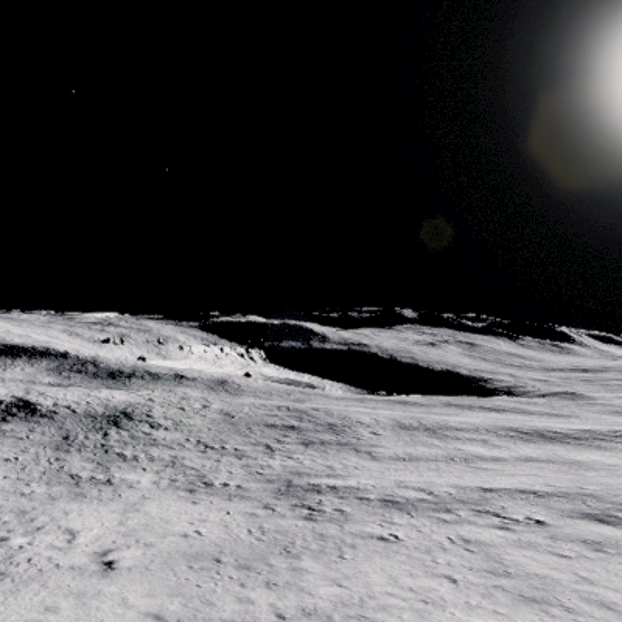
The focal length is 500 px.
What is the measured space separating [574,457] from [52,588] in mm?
36583

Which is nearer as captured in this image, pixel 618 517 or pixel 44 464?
pixel 618 517

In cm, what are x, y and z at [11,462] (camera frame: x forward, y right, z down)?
(3350, -1768, 916)

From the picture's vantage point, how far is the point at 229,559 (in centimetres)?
1541

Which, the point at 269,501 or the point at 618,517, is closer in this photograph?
the point at 618,517

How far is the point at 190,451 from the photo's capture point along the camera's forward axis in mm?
37559

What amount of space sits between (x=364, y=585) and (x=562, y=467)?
25.7m

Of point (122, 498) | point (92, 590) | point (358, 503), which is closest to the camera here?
point (92, 590)

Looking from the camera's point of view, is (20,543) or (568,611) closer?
(568,611)

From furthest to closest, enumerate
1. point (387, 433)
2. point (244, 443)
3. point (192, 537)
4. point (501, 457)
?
point (387, 433) → point (244, 443) → point (501, 457) → point (192, 537)

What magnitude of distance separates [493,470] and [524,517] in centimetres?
1313

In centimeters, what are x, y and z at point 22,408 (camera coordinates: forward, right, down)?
(4948, -2541, 875)

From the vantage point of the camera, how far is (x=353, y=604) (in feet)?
38.3

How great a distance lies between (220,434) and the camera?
4403 centimetres

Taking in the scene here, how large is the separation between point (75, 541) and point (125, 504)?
6.14 meters

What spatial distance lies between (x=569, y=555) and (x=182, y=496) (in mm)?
17626

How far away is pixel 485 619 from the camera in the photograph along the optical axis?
34.6 ft

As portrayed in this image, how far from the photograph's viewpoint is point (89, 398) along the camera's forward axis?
181ft

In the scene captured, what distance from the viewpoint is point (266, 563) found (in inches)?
583

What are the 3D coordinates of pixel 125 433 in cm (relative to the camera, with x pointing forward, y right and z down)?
(4316, -1445, 984)

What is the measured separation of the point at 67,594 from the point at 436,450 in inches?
1248

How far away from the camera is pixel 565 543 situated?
15.4 meters

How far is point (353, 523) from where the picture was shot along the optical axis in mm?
18894
